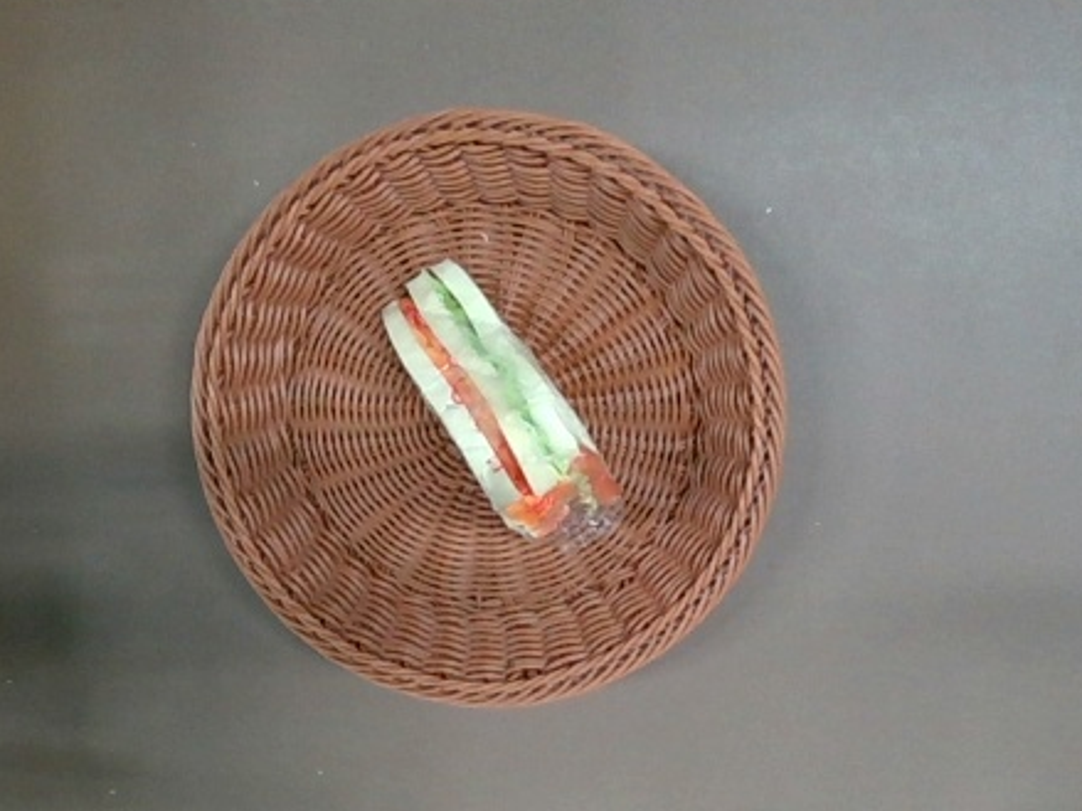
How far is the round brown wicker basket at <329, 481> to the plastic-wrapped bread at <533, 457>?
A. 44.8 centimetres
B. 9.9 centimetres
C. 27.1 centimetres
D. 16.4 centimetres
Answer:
D. 16.4 centimetres
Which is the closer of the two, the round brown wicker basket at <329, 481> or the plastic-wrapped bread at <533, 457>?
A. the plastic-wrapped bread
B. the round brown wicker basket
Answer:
A. the plastic-wrapped bread
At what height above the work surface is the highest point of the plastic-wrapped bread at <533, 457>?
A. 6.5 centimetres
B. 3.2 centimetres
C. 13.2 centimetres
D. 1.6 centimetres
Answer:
C. 13.2 centimetres
